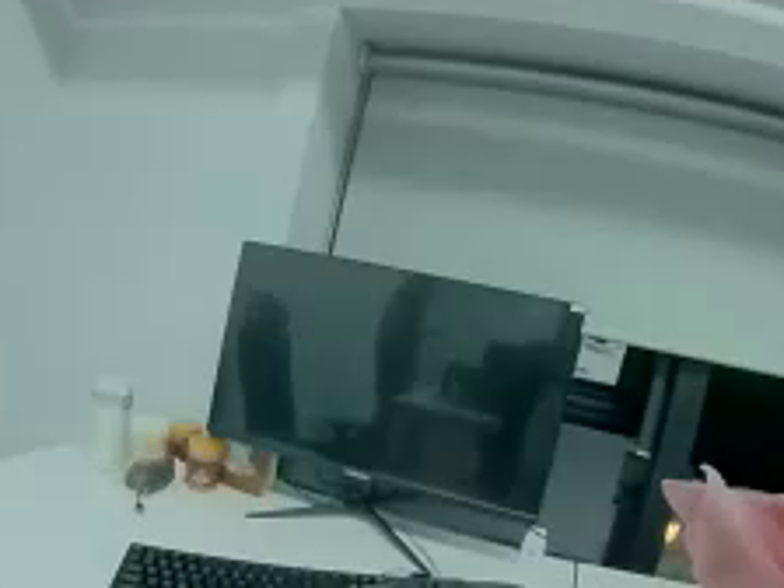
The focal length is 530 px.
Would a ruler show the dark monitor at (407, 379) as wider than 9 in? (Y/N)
Y
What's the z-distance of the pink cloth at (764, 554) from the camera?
~6.8 in
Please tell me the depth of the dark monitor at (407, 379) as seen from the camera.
~34.2 in
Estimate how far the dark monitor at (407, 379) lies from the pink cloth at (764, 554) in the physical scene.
~28.1 in
